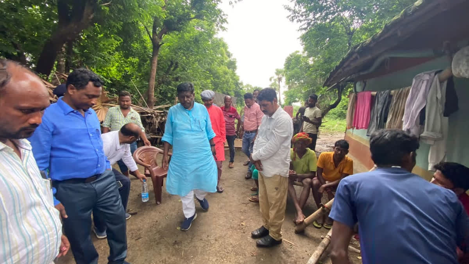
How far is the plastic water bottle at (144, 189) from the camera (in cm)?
352.9
